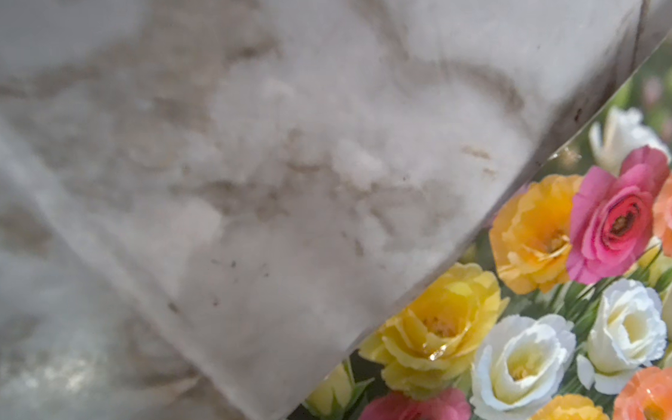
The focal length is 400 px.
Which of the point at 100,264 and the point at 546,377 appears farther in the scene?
the point at 546,377

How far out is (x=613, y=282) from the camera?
95 millimetres

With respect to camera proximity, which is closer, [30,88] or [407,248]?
[30,88]

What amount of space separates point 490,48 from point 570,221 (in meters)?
0.042

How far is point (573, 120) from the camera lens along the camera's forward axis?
0.093m

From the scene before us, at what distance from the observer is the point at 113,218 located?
73 millimetres

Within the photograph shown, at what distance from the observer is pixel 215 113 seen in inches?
2.92

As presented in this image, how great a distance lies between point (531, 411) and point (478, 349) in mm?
26

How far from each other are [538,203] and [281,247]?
0.196ft

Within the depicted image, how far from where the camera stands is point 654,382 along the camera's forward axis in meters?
0.107

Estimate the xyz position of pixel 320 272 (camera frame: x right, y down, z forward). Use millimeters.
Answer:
(-3, 13, 84)

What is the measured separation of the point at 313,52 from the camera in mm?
76

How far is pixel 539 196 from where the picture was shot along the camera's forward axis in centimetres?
9.0

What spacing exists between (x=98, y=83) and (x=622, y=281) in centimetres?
12.0

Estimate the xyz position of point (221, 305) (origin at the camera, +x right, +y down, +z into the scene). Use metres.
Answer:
(-0.022, 0.018, 0.080)

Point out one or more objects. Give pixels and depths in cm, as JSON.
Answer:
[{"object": "multicoloured-flower seed packet", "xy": [563, 308], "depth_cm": 9.3}]

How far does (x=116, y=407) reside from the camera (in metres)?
0.079
